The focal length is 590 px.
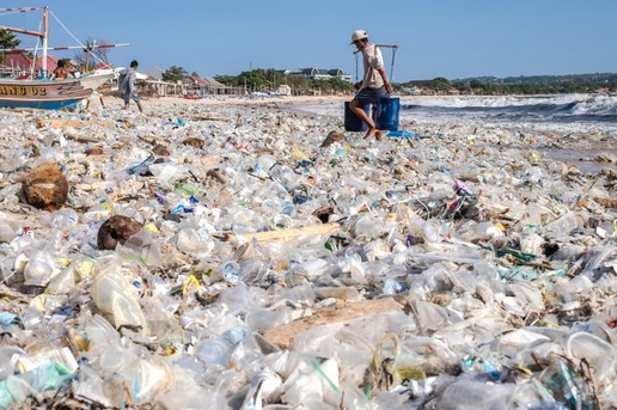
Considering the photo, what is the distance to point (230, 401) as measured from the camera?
1837 mm

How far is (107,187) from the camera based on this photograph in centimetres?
528

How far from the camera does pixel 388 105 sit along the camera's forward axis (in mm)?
8898

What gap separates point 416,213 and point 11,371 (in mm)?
3139

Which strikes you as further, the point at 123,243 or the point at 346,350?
the point at 123,243

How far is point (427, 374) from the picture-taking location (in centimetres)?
201

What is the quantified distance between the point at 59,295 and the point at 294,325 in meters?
1.29

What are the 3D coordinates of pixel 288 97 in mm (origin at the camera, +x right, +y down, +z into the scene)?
(-2065, -11381, 63290)

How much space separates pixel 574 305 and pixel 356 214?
6.73 ft

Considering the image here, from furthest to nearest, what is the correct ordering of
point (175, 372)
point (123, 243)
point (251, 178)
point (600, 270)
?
point (251, 178) → point (123, 243) → point (600, 270) → point (175, 372)

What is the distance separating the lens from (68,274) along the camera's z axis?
3.00 meters

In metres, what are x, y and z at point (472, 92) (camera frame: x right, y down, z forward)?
(21.77, -14.87, 78.27)

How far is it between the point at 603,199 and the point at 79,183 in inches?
183

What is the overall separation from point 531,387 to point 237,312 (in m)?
1.37

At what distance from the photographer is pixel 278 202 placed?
493 cm

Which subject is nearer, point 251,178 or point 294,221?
point 294,221

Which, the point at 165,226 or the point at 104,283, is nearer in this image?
the point at 104,283

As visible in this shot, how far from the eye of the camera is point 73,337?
2268mm

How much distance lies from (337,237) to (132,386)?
2205mm

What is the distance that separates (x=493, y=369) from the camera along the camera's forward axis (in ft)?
6.32

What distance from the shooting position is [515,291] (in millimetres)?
2727

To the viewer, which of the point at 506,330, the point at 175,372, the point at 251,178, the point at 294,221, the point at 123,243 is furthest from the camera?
the point at 251,178

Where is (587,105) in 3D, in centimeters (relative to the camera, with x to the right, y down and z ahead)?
(1122, -399, 2359)
